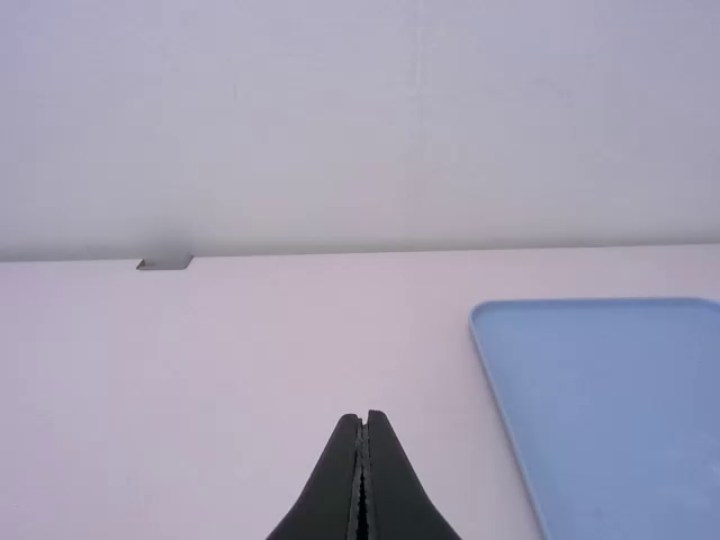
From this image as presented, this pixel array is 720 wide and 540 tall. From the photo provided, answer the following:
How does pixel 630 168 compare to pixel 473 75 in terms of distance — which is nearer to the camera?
pixel 473 75

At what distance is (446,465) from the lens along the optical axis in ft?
0.996

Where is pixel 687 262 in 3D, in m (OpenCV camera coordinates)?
(0.403, -0.016, 0.539)

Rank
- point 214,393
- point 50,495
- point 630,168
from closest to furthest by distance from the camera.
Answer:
point 50,495
point 214,393
point 630,168

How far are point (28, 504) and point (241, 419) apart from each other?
0.140m

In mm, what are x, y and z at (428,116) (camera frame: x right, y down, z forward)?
(78, -186, 515)

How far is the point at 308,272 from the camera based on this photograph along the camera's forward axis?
53.1 centimetres

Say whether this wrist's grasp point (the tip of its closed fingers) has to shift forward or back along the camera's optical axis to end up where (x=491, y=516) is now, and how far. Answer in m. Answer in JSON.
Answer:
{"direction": "forward", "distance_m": 0.176}

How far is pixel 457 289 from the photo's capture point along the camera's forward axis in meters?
0.494

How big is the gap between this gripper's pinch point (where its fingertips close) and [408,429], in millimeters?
251

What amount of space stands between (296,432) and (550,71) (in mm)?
464

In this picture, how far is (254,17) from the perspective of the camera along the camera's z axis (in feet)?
1.522

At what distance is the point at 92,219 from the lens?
1.888 feet

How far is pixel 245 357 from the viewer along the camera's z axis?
0.404m

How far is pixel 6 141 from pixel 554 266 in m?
0.679

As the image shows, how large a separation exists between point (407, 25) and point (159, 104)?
294mm

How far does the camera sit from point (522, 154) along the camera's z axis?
21.21 inches

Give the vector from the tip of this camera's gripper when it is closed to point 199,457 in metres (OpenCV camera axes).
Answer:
(-0.116, 0.095, 0.217)

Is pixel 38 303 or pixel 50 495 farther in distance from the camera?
pixel 38 303

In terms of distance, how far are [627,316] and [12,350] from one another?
0.600 metres

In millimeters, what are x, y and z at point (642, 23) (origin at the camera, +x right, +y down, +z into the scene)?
(303, -271, 470)

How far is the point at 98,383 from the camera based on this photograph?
37.6 centimetres

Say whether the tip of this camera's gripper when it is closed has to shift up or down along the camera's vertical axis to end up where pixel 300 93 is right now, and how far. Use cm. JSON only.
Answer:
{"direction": "up", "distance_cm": 24.2}

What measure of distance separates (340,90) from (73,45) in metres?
0.293

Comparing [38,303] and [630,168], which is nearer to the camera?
[38,303]

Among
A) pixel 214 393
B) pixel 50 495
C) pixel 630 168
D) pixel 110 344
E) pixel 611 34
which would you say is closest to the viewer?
pixel 50 495

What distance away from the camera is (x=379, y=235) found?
0.590 meters
